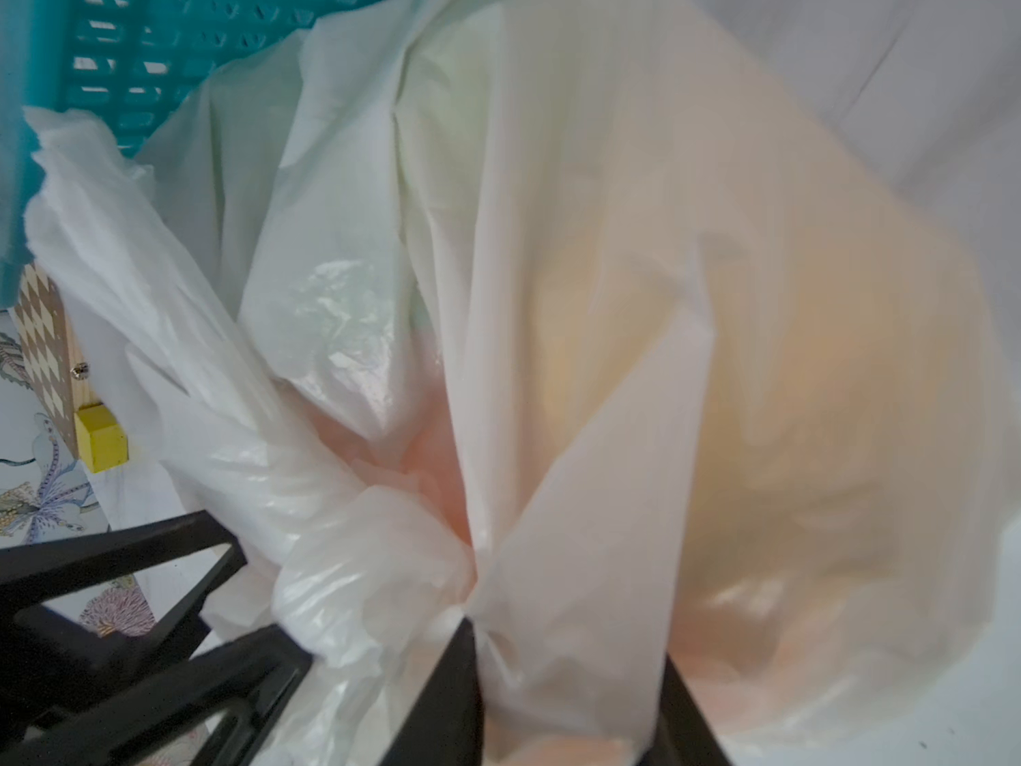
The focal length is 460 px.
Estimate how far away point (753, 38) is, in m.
0.110
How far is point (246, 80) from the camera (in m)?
0.115
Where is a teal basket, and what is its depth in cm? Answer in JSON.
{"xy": [108, 50], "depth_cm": 9.8}
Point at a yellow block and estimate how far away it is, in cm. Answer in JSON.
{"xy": [103, 443], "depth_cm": 45.5}
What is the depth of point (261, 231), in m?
0.098
